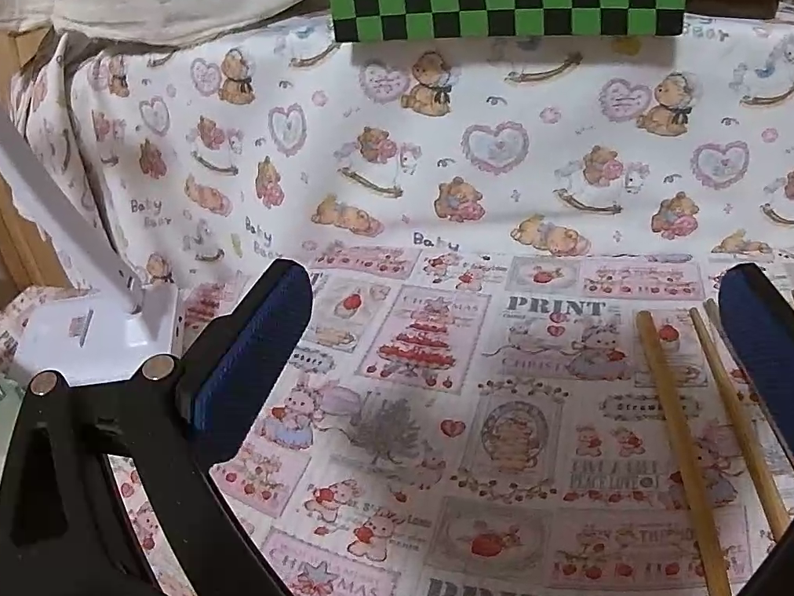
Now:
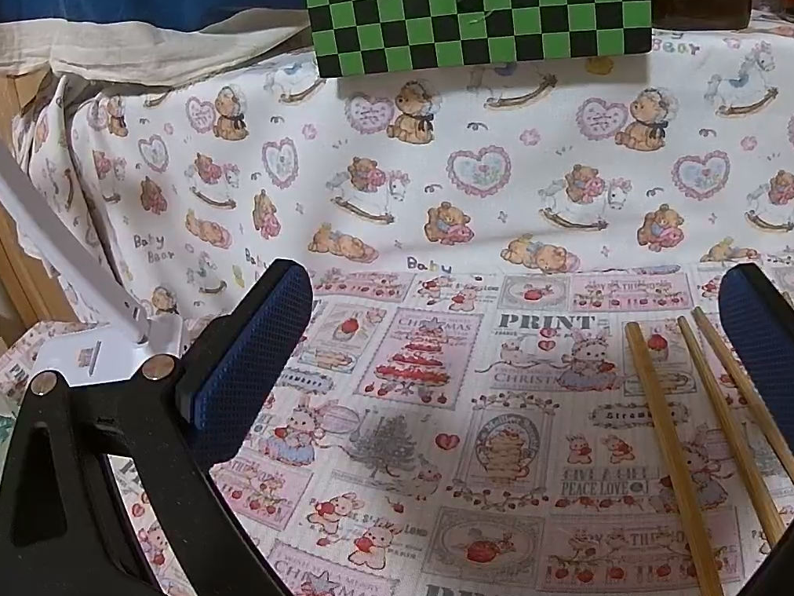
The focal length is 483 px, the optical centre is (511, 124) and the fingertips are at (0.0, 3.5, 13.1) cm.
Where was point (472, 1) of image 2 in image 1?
out of view
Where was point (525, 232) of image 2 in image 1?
[537, 212]
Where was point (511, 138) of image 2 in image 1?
[531, 115]
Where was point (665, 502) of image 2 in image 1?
[675, 498]
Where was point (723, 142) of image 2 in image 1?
[745, 132]
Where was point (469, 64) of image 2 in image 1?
[493, 36]
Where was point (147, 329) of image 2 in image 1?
[141, 299]
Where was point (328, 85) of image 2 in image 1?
[342, 51]
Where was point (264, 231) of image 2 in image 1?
[266, 199]
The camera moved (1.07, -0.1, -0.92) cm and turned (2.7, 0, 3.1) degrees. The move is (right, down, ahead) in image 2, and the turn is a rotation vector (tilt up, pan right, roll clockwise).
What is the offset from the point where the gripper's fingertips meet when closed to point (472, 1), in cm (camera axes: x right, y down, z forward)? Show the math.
In image 1: out of view, so can't triangulate
Depth ≈ 22.6 cm
Right of the camera ≈ -1.9 cm
Down from the camera ≈ -5.9 cm
From the fingertips = (right, down, depth) - fingertips = (-1.9, -5.9, 22.6) - (0.0, 3.5, 13.1) = (-1.9, -9.4, 9.5) cm
Would closing now pinch that exact spot? no
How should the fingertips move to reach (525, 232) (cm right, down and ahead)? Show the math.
In image 1: (537, 212)
Lens distortion: small
Without the rotation = (537, 212) rotated by (-2.7, 0, -3.1) degrees = (543, 234)
Disparity in x = 543 - 525 = 18 px
Pixels from centre = 543 - 511 = 32 px
Depth = (focal length × move right - pixels from centre × move ahead) / disparity = (483 × 1.07 - 32 × (-0.92)) / 18 = (516.81 - (-29.44)) / 18 = 546.25 / 18 = 30.3 cm
Right of the camera = (x - centre x) × depth / focal length = (525 - 511) × 30.3 / 483 = 0.9 cm
Down from the camera = (y - centre y) × depth / focal length = (232 - 124) × 30.3 / 483 = 6.8 cm
From the fingertips = (right, down, depth) - fingertips = (0.9, 6.8, 30.3) - (0.0, 3.5, 13.1) = (0.9, 3.3, 17.2) cm
Would closing now pinch that exact spot? no
